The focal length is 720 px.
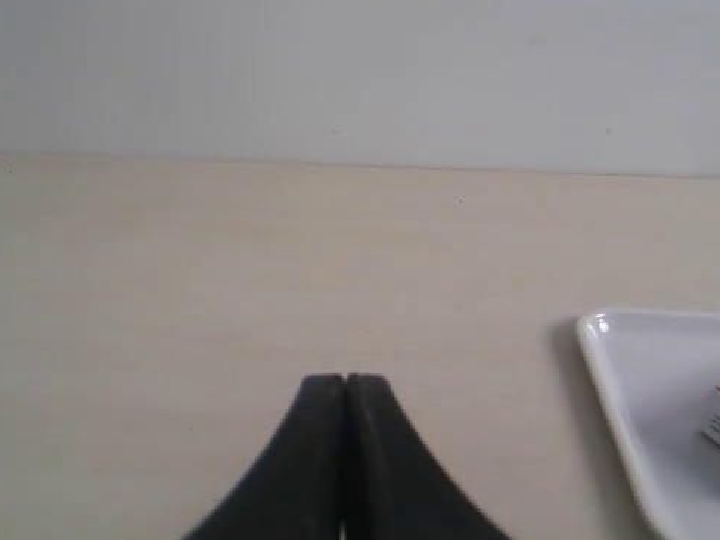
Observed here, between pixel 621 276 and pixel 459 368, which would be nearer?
pixel 459 368

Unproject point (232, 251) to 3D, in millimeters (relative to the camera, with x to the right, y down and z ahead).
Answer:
(-96, -14, 542)

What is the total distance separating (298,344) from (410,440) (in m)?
0.361

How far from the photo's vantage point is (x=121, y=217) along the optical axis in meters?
0.579

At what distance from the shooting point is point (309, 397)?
0.347 ft

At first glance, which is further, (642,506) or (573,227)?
(573,227)

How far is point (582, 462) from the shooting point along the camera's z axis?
0.380m

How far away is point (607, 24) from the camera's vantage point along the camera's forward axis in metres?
0.601

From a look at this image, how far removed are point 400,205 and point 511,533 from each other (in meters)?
0.329

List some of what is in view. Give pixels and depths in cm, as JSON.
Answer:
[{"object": "tray", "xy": [642, 402], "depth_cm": 42.0}]

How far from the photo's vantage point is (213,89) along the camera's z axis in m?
0.630

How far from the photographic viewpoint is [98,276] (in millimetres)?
506

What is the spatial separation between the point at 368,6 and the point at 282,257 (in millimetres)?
222

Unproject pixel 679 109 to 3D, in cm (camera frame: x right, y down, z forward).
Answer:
(28.2, -14.2, 64.8)

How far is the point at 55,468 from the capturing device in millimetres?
362

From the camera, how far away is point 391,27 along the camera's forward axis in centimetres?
59.9

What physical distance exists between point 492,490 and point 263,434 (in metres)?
0.119

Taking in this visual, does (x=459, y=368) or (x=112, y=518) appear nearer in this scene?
(x=112, y=518)
